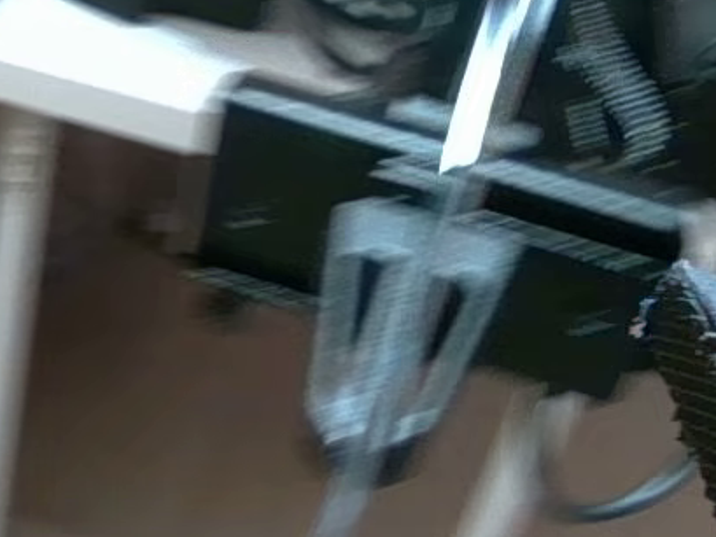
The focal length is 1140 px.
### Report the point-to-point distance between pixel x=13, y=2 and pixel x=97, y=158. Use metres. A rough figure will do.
1.0

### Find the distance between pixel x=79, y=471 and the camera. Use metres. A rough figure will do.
1.5

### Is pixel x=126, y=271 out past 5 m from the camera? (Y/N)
N.

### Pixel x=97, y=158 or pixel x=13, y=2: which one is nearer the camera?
pixel x=13, y=2

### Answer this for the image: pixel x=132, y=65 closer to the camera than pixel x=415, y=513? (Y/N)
Y.

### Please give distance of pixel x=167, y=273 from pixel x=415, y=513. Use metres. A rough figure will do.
0.7

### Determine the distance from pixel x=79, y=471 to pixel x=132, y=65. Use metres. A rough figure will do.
0.8

